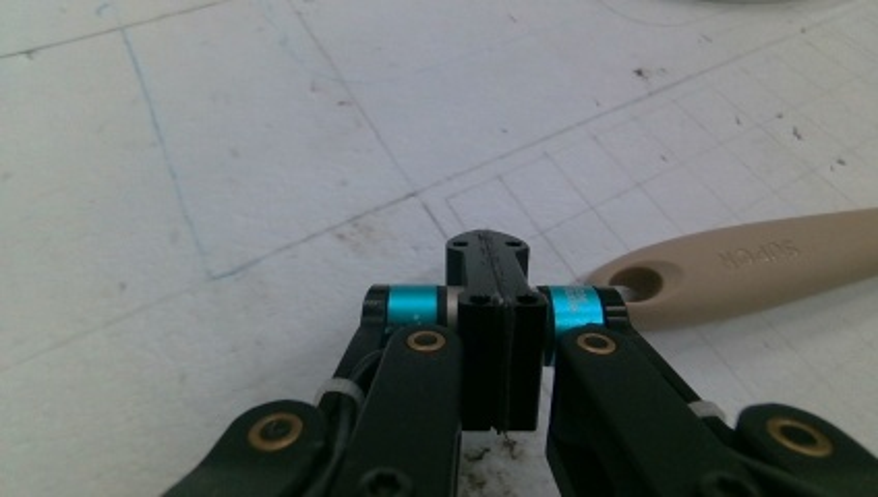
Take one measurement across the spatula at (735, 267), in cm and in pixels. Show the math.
Real size ≈ 2.3 cm
Edges: (728, 229), (744, 314)
Size in pixels = √((744 − 728)² + (314 − 229)²) = 86 px
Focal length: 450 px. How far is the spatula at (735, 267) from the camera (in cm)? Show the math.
Distance from the camera = focal length × real size / size in pixels = 450 × 2.3 / 86 = 12.0 cm
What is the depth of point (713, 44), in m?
0.188
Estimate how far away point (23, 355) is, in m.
0.113
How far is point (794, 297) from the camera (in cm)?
12.0
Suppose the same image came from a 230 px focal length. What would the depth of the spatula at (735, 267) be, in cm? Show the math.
Distance from the camera = focal length × real size / size in pixels = 230 × 2.3 / 86 = 6.2 cm
